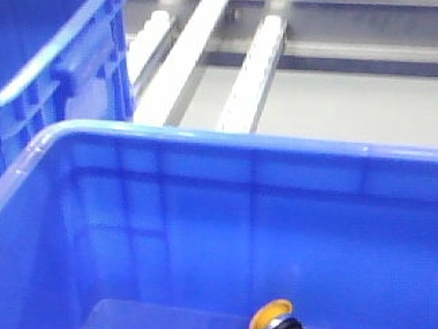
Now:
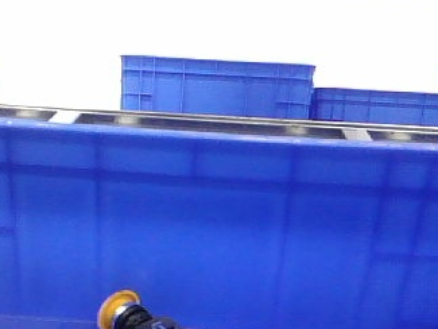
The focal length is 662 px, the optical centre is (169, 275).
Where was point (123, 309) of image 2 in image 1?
[276, 323]
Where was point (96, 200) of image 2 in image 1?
[251, 211]
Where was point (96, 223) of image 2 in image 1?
[250, 232]
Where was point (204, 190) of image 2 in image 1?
[372, 208]
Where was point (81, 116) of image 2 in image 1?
[229, 3]
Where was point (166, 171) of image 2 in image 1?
[330, 188]
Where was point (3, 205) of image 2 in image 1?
[154, 211]
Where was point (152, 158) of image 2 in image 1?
[316, 174]
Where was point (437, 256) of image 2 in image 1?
out of view
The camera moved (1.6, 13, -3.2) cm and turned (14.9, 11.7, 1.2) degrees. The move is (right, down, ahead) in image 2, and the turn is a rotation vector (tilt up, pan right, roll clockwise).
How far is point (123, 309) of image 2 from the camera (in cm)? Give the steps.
Match in image 1: (276, 323)
Lens distortion: small
With the camera's turn undone = (276, 323) rotated by (-14.9, -11.7, -1.2) degrees = (144, 501)
Disparity in y = 501 - 309 = 192 px
Pixels from centre = 501 - 275 = 226 px
Depth = (focal length * move down - pixels from centre * move ahead) / disparity = (662 * 13 - 226 * (-3.2)) / 192 = (8606 - (-723.2)) / 192 = 9329.2 / 192 = 48.6 cm
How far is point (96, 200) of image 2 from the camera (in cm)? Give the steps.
Match in image 1: (251, 211)
Lens distortion: small
With the camera's turn undone = (251, 211) rotated by (-14.9, -11.7, -1.2) degrees = (115, 385)
Disparity in y = 385 - 200 = 185 px
Pixels from centre = 385 - 275 = 110 px
Depth = (focal length * move down - pixels from centre * move ahead) / disparity = (662 * 13 - 110 * (-3.2)) / 185 = (8606 - (-352)) / 185 = 8958 / 185 = 48.4 cm
